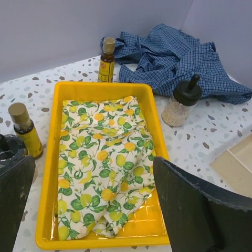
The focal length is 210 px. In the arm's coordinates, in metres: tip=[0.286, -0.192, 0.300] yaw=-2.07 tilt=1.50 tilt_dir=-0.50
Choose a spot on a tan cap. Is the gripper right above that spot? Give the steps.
Tan cap: pixel (18, 112)
Where the gripper would land: (89, 233)
Gap right in the image ≈ -0.125 m
Gap up in the image ≈ 0.158 m
Image right, in the arm's axes = (cos(yaw), sin(yaw)) = (cos(-2.07), sin(-2.07)) = (-0.479, -0.878)
Image up, in the arm's axes = (-sin(yaw), cos(yaw)) = (0.878, -0.479)
Move = gap right × image right + gap up × image up = -0.125 × (-0.479, -0.878) + 0.158 × (0.878, -0.479) = (0.199, 0.034) m
Goal = tip + move = (0.286, -0.192) + (0.199, 0.034) = (0.485, -0.158) m
Distance to move = √(0.199² + 0.034²) = 0.202 m
Lined up (within 0.02 m)? 0.202 ≥ 0.02, so no
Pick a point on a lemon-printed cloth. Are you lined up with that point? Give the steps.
Lemon-printed cloth: pixel (101, 158)
Where the gripper would land: (89, 233)
Gap right in the image ≈ 0.019 m
Gap up in the image ≈ 0.131 m
Image right, in the arm's axes = (cos(yaw), sin(yaw)) = (cos(-2.07), sin(-2.07)) = (-0.479, -0.878)
Image up, in the arm's axes = (-sin(yaw), cos(yaw)) = (0.878, -0.479)
Move = gap right × image right + gap up × image up = 0.019 × (-0.479, -0.878) + 0.131 × (0.878, -0.479) = (0.106, -0.079) m
Goal = tip + move = (0.286, -0.192) + (0.106, -0.079) = (0.392, -0.271) m
Distance to move = √(0.106² + (-0.079)²) = 0.132 m
Lined up (within 0.02 m)? 0.132 ≥ 0.02, so no
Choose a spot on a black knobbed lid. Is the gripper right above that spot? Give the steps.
Black knobbed lid: pixel (4, 151)
Where the gripper would land: (89, 233)
Gap right in the image ≈ -0.145 m
Gap up in the image ≈ 0.105 m
Image right, in the arm's axes = (cos(yaw), sin(yaw)) = (cos(-2.07), sin(-2.07)) = (-0.479, -0.878)
Image up, in the arm's axes = (-sin(yaw), cos(yaw)) = (0.878, -0.479)
Move = gap right × image right + gap up × image up = -0.145 × (-0.479, -0.878) + 0.105 × (0.878, -0.479) = (0.162, 0.077) m
Goal = tip + move = (0.286, -0.192) + (0.162, 0.077) = (0.448, -0.115) m
Distance to move = √(0.162² + 0.077²) = 0.179 m
Lined up (within 0.02 m)? 0.179 ≥ 0.02, so no
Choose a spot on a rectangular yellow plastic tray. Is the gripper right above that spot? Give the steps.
Rectangular yellow plastic tray: pixel (91, 89)
Where the gripper would land: (89, 233)
Gap right in the image ≈ -0.007 m
Gap up in the image ≈ 0.332 m
Image right, in the arm's axes = (cos(yaw), sin(yaw)) = (cos(-2.07), sin(-2.07)) = (-0.479, -0.878)
Image up, in the arm's axes = (-sin(yaw), cos(yaw)) = (0.878, -0.479)
Move = gap right × image right + gap up × image up = -0.007 × (-0.479, -0.878) + 0.332 × (0.878, -0.479) = (0.295, -0.153) m
Goal = tip + move = (0.286, -0.192) + (0.295, -0.153) = (0.581, -0.345) m
Distance to move = √(0.295² + (-0.153)²) = 0.332 m
Lined up (within 0.02 m)? 0.332 ≥ 0.02, so no
